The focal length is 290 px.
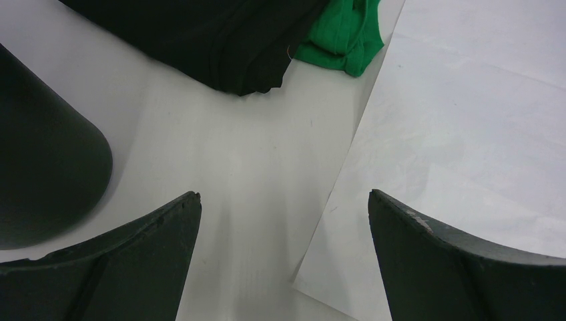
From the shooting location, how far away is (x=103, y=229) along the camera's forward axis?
18.6 centimetres

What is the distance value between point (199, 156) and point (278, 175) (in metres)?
0.061

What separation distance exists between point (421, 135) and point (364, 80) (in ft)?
0.226

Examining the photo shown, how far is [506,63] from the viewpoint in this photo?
0.272 meters

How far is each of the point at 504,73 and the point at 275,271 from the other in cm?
27.2

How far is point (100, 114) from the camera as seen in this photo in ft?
0.744

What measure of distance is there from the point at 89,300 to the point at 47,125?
127 millimetres

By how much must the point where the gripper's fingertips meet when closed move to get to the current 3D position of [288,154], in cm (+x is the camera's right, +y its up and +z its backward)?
(0.2, 2.3, -6.9)

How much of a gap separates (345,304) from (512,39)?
1.008 feet

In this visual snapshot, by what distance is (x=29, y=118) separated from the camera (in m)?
0.139

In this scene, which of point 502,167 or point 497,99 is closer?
point 502,167

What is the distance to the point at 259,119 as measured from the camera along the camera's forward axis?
9.12 inches

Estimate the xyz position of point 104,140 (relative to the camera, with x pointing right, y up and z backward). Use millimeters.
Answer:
(-134, 16, -209)

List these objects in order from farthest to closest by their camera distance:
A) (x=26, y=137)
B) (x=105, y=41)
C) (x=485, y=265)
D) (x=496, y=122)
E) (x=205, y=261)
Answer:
(x=105, y=41) → (x=496, y=122) → (x=205, y=261) → (x=26, y=137) → (x=485, y=265)

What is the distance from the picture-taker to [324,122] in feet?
0.764

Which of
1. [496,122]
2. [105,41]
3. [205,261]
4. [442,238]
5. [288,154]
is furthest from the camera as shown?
[105,41]

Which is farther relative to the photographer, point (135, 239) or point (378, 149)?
point (378, 149)

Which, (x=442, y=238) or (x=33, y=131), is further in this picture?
(x=33, y=131)

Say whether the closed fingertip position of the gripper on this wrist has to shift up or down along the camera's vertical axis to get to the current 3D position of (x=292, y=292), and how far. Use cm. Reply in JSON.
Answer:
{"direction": "down", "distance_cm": 6.1}

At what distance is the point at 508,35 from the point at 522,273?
337mm

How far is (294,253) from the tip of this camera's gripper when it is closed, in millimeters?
54

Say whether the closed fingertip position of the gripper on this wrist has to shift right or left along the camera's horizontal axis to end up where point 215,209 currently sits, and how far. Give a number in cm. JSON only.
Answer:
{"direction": "left", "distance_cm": 4.7}

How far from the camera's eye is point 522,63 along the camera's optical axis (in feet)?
0.896

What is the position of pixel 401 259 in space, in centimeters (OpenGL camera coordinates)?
(4.2, -3.6, -10.6)

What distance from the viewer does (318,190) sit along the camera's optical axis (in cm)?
20.5

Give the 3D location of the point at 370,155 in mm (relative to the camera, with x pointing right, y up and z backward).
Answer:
(63, 4, -220)

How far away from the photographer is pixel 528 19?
30.5 cm
